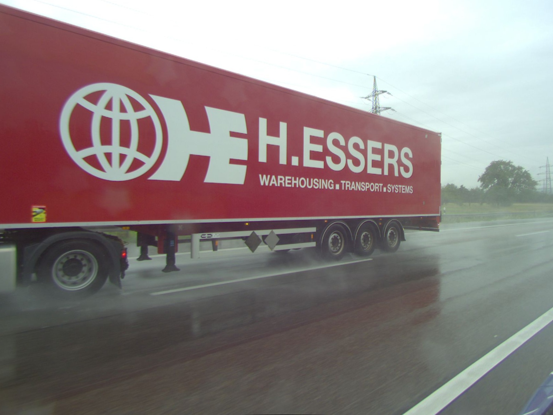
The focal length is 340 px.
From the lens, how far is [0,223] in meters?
4.71

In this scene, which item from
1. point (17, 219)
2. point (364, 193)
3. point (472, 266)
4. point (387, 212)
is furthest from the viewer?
point (387, 212)

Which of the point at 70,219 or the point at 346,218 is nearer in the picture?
the point at 70,219

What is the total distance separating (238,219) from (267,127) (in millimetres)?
2011

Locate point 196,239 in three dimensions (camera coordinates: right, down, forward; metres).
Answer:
(-2.11, 0.82, 9.13)

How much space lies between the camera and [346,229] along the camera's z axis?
909 centimetres

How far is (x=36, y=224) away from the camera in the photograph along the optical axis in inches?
193

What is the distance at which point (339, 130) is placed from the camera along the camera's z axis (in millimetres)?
8786

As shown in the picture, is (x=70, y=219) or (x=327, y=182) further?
(x=327, y=182)

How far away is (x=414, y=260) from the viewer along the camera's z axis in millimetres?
8609

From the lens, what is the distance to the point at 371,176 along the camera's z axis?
966 cm

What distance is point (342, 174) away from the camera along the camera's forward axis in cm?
891

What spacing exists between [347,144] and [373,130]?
4.06ft

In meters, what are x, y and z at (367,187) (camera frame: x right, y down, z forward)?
(2.58, -0.53, 9.56)

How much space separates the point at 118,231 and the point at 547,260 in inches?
420

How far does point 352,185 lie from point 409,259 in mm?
2344

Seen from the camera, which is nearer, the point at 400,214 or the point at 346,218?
the point at 346,218

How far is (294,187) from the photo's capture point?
7.93m

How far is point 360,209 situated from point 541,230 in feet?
46.2

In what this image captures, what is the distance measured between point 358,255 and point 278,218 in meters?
3.07

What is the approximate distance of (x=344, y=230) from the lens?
912 centimetres

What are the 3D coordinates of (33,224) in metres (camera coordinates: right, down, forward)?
(-3.37, 0.22, 4.88)

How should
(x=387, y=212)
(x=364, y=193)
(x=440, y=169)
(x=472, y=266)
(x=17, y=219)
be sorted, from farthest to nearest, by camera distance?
(x=440, y=169)
(x=387, y=212)
(x=364, y=193)
(x=472, y=266)
(x=17, y=219)
